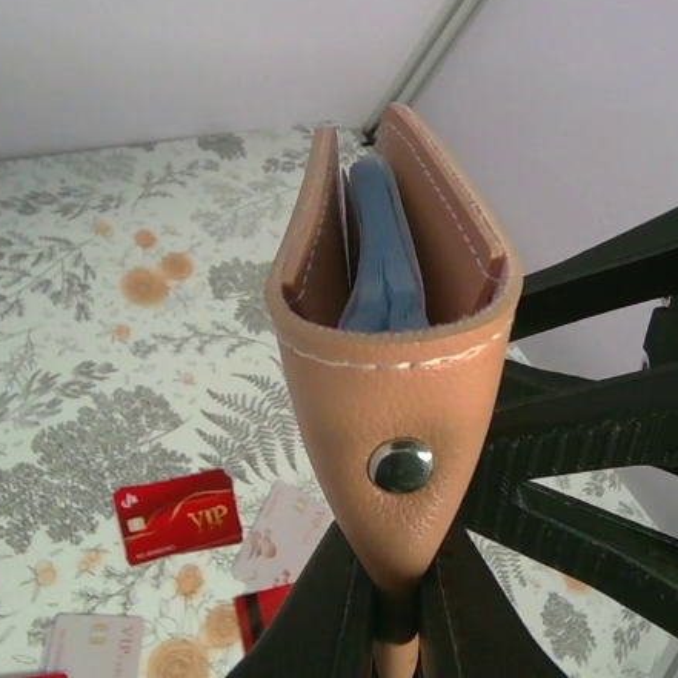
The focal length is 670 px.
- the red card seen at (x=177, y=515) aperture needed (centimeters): 5.2
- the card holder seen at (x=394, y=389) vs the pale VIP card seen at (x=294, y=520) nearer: card holder
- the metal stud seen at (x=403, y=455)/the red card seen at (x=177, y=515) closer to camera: metal stud
